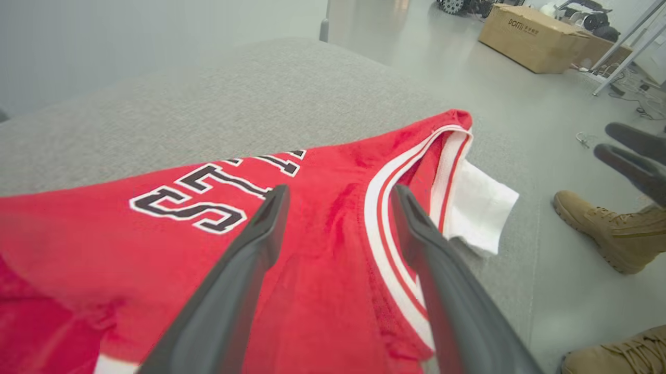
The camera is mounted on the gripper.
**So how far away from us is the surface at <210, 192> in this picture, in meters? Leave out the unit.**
0.171

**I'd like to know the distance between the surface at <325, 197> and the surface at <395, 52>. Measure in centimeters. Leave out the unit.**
181.3

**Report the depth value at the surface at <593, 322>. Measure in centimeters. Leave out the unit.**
57.5

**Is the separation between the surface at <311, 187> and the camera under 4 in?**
Nope.

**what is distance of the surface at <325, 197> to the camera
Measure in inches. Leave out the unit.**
7.2

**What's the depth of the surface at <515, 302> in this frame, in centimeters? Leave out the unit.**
19.7

